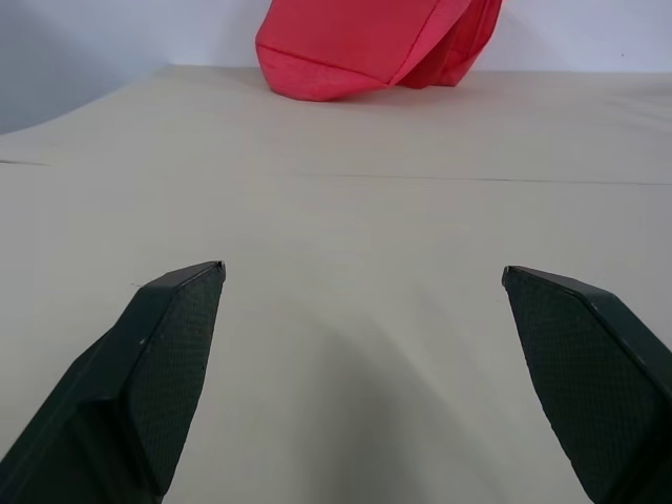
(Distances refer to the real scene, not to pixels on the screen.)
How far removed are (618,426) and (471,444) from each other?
5.8 cm

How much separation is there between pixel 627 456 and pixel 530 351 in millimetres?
31

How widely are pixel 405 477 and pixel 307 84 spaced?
0.412 meters

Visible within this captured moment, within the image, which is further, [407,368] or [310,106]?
[310,106]

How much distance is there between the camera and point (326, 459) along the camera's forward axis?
0.111 m

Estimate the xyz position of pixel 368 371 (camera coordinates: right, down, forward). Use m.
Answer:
(0.011, 0.040, 0.138)

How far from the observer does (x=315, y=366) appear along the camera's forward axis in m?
0.138

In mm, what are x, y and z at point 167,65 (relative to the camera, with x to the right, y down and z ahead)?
(-259, -289, 627)

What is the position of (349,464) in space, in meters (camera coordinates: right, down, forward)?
(0.003, 0.057, 0.110)

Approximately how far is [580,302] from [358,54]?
391mm

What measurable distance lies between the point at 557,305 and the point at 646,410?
0.025m

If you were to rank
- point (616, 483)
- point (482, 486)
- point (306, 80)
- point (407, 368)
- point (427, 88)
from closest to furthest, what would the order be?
1. point (616, 483)
2. point (482, 486)
3. point (407, 368)
4. point (306, 80)
5. point (427, 88)

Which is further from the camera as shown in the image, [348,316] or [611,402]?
[348,316]

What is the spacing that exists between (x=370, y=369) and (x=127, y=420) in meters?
0.093

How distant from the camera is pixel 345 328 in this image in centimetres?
15.4

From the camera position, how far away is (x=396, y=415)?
12.4 centimetres

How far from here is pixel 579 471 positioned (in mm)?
72

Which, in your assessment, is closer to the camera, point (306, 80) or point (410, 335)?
point (410, 335)

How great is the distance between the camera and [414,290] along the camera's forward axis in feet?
0.562

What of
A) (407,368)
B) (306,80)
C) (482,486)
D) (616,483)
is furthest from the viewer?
(306,80)

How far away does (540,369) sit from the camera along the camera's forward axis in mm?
86

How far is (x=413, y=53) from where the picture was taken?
38.3 centimetres

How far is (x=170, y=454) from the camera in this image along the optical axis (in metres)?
0.070
